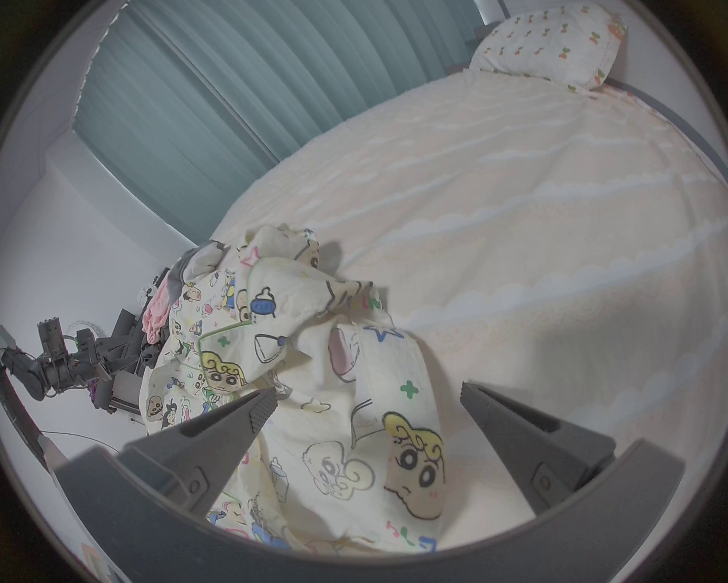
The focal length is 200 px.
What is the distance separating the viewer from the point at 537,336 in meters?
0.083

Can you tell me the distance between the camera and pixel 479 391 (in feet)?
0.240

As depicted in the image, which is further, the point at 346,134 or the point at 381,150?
the point at 346,134

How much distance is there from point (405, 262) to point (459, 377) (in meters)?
0.091

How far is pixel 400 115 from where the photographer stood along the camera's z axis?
403 millimetres

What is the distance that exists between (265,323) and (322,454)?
87 millimetres

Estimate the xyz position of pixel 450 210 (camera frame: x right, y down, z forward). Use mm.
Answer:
(75, -70, 154)

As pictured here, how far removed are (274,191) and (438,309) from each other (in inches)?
25.82

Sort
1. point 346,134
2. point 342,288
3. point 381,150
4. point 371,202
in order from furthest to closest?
1. point 346,134
2. point 381,150
3. point 371,202
4. point 342,288

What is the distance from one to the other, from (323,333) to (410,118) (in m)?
0.492

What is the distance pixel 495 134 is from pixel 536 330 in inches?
9.94

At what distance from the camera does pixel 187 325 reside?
31.9 cm

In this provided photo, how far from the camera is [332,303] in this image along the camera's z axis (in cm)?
11.5

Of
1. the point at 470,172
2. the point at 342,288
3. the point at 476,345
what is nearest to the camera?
the point at 476,345

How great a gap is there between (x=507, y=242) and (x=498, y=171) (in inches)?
3.62

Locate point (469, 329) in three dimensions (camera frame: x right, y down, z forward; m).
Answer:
(0.062, 0.022, 0.106)

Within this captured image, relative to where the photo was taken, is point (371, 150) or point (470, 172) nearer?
point (470, 172)

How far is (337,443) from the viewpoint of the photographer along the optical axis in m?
0.095

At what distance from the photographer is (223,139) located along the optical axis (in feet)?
3.433

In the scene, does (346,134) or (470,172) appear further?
(346,134)

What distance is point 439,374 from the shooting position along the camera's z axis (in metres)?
0.102

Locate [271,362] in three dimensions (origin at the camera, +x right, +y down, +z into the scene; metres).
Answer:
(-0.061, 0.047, 0.118)

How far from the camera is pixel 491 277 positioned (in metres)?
0.111
